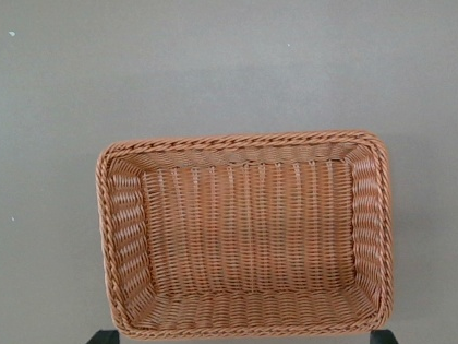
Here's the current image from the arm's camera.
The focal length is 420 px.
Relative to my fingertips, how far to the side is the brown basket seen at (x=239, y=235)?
left by 34 millimetres

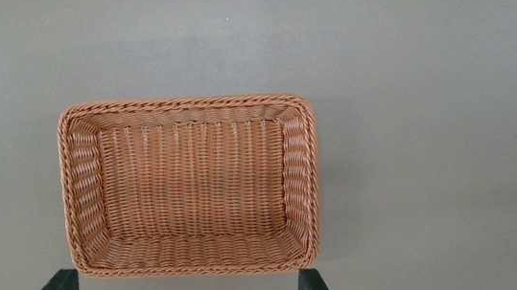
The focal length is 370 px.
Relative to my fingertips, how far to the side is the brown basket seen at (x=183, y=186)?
left by 34 millimetres

